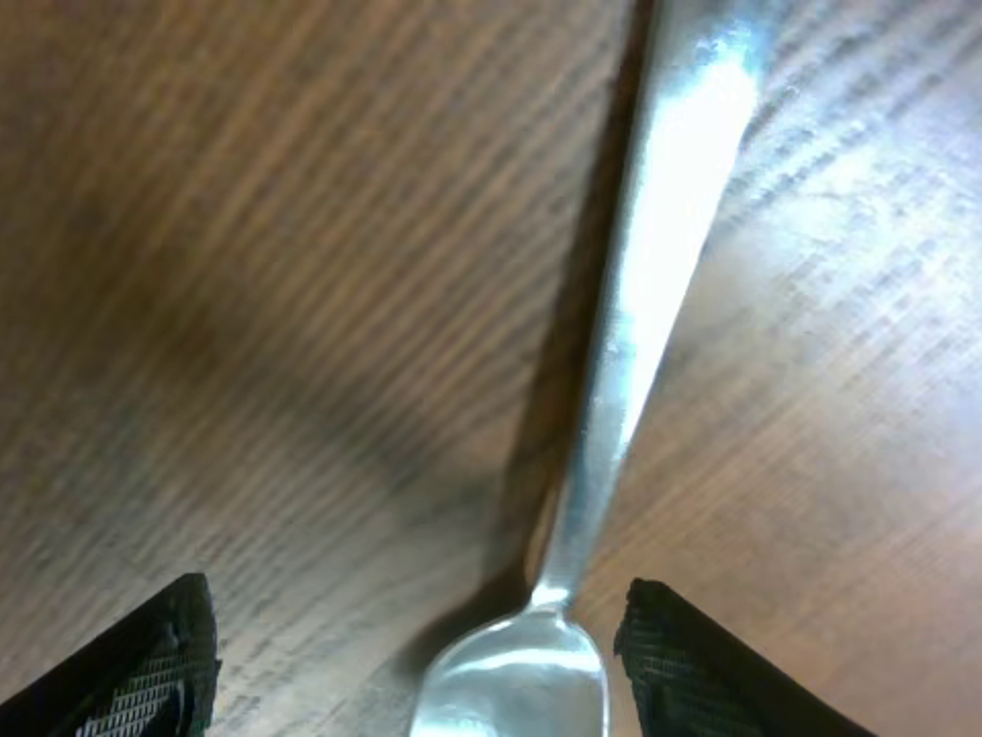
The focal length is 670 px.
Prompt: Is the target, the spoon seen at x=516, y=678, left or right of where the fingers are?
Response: Right!

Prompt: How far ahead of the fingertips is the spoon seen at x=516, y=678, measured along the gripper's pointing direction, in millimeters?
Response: The spoon seen at x=516, y=678 is 13 millimeters ahead.

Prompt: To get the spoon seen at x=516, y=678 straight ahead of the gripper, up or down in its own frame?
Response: Move down.

